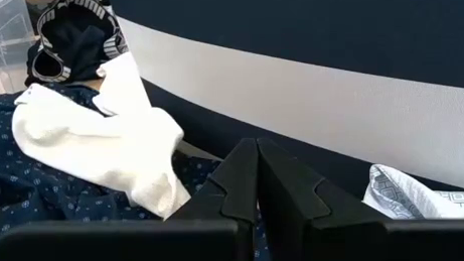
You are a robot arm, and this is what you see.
[request] What is the depth gap between the gripper fingertips and the small white cloth near [399, 197], along the approach direction only?
1: 0.260 metres
2: 0.079 metres
3: 0.143 metres
4: 0.043 metres
[reply] 4
[request] In the wrist camera image, what side-to-side and up-down translation aligns the tool tip with the small white cloth near [399, 197]?
1: 0.076 metres right and 0.049 metres down
2: 0.076 metres left and 0.049 metres down
3: 0.076 metres right and 0.049 metres up
4: 0.076 metres left and 0.049 metres up
[reply] 1
